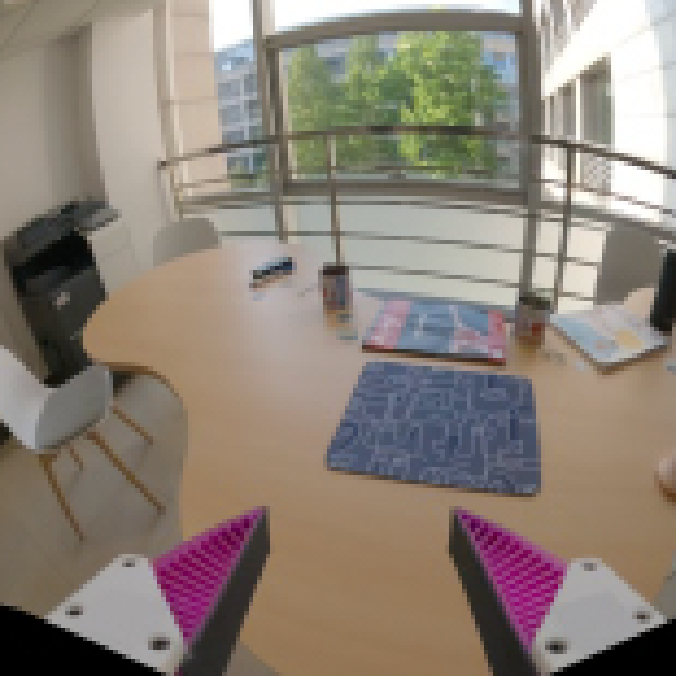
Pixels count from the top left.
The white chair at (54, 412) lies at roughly 4 ft from the camera.
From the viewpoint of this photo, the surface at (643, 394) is 2 ft away.
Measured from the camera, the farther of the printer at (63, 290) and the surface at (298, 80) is the surface at (298, 80).
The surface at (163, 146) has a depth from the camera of 8 ft.
